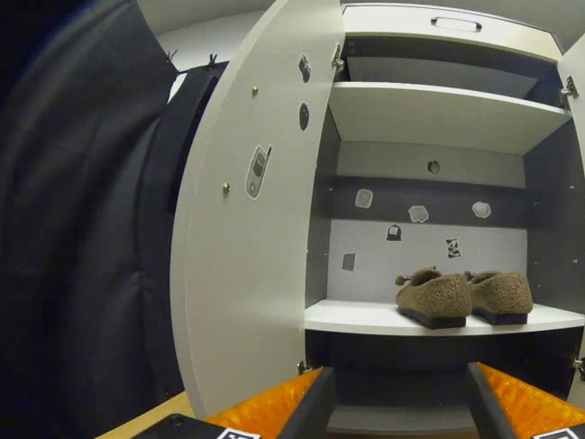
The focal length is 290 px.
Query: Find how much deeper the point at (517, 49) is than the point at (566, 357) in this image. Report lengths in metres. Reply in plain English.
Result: Relative to the camera, the point at (517, 49) is deeper than the point at (566, 357) by 0.068 m.
